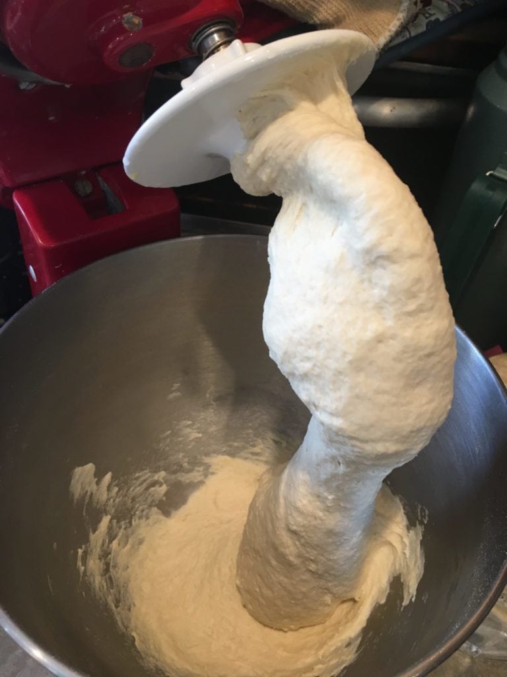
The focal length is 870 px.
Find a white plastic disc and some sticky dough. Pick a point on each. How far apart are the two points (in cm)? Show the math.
White plastic disc: pixel (217, 107), depth ≈ 29.8 cm
Sticky dough: pixel (338, 342), depth ≈ 29.7 cm
Offset across the image ≈ 9.0 cm
Depth offset = 29.8 − 29.7 = 0.1 cm
Straight-line distance = √(offset across the image² + depth offset²) = √(9.0² + 0.1²) = 9.0 cm
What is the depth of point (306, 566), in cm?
38.6
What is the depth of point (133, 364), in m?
0.438
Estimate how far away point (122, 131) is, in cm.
39.5
